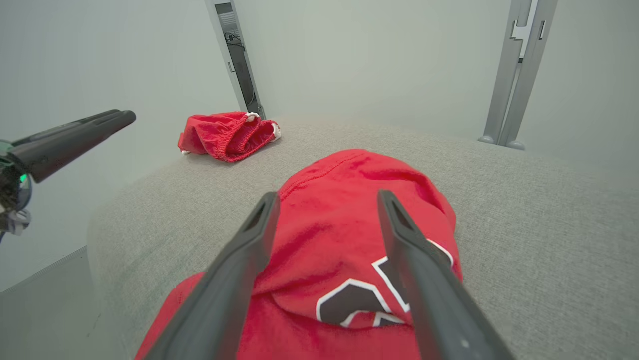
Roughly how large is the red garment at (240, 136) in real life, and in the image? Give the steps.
Actual span ≈ 17.3 cm
Edges: (179, 141), (279, 133)
Span in pixels = sqrt((279 - 179)^2 + (141 - 133)^2) = 100 px
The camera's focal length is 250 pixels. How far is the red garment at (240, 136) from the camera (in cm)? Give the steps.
Distance = focal length * actual span / span in pixels = 250 * 17.3 / 100 = 43.2 cm
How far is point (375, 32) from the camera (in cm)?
67.8
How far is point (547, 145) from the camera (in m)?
0.546
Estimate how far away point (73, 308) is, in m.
0.626
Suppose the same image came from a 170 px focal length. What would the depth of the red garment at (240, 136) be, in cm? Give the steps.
Distance = focal length * actual span / span in pixels = 170 * 17.3 / 100 = 29.4 cm
